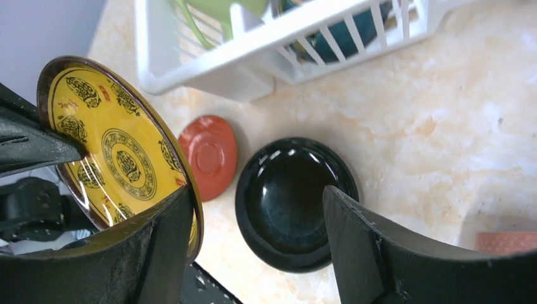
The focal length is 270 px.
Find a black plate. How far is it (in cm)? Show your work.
Pixel: (289, 171)
Endpoints: (265, 262), (320, 143)
Apparent size = √((320 − 265)² + (262 − 143)²) = 131 px
Physical size ≈ 14.7 cm
Distance from the camera = focal length × physical size ÷ apparent size = 270 × 14.7 ÷ 131 = 30.3 cm
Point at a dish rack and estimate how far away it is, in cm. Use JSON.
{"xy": [217, 66], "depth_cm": 21.7}
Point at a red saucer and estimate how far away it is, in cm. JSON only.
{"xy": [208, 142], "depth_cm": 38.6}
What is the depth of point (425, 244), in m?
0.075
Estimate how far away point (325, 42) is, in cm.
27.9
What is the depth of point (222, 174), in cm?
36.4
